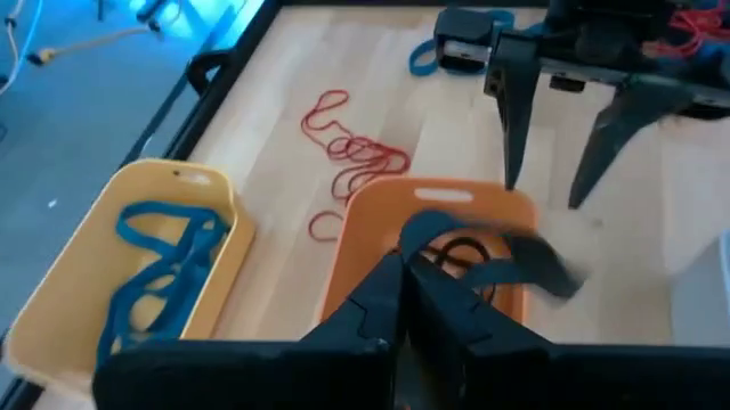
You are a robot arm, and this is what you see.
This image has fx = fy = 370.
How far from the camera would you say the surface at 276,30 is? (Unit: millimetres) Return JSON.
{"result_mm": 570}
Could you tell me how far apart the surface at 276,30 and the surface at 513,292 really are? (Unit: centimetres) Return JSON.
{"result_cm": 51.1}
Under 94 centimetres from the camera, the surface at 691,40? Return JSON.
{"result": true}
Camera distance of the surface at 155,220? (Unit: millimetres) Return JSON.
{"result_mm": 402}
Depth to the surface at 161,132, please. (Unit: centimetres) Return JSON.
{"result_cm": 182.2}
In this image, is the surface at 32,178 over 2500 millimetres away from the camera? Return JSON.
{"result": false}
